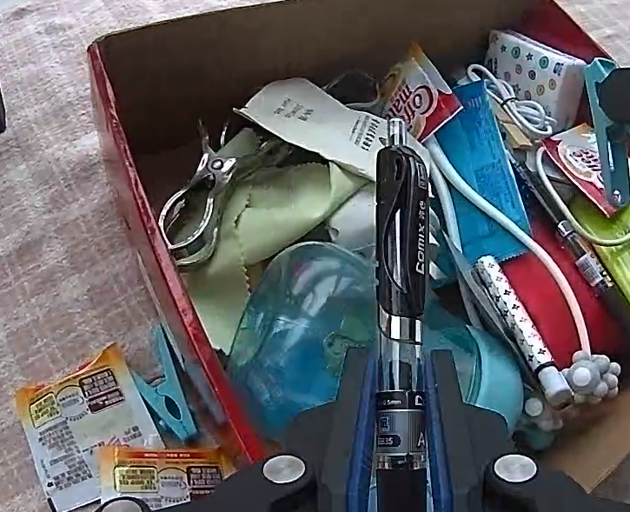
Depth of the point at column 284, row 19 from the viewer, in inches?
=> It's roughly 10.0 in from the lens.
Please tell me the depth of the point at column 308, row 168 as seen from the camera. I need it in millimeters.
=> About 243 mm from the camera.
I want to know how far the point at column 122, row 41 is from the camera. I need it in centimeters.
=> Approximately 21.6 cm.
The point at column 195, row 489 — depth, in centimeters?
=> Maybe 20.9 cm.
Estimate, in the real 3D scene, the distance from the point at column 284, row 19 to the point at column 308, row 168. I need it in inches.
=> Looks like 3.2 in.
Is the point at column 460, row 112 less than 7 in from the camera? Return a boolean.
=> False
